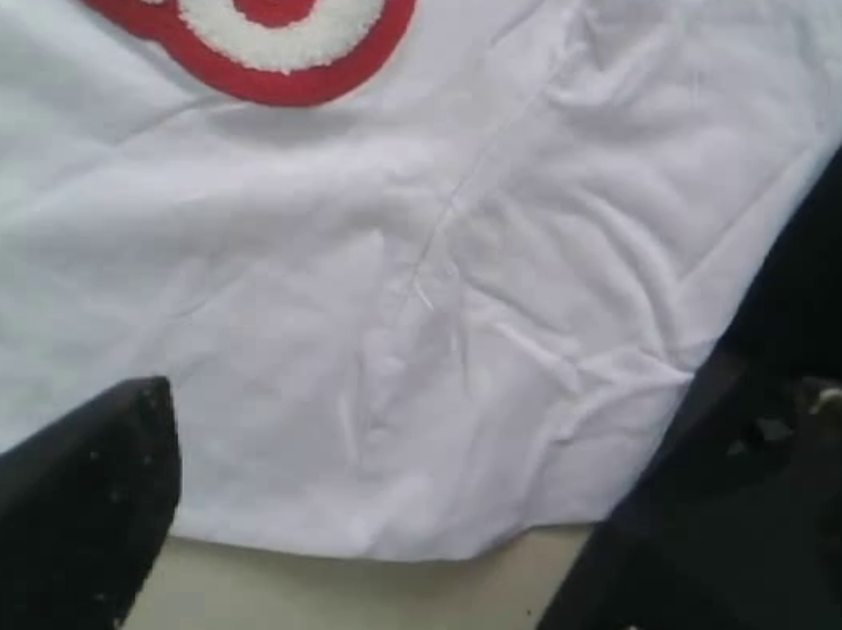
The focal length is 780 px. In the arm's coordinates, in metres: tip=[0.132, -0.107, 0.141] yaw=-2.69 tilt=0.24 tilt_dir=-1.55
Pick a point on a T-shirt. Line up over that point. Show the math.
T-shirt: at (397, 165)
Where the gripper would land: (442, 258)
Offset right in the image ≈ -0.015 m
Offset up in the image ≈ 0.032 m
Image right, in the arm's axes = (cos(yaw), sin(yaw)) = (cos(-2.69), sin(-2.69)) = (-0.900, -0.436)
Image up, in the arm's axes = (-sin(yaw), cos(yaw)) = (0.436, -0.900)
Move = offset right × image right + offset up × image up = -0.015 × (-0.900, -0.436) + 0.032 × (0.436, -0.900) = (0.027, -0.022) m
Target = tip + move = (0.132, -0.107) + (0.027, -0.022) = (0.159, -0.129) m
Length of the move = √(0.027² + (-0.022)²) = 0.035 m
Lined up before the move (within 0.02 m)? 0.035 ≥ 0.02, so no
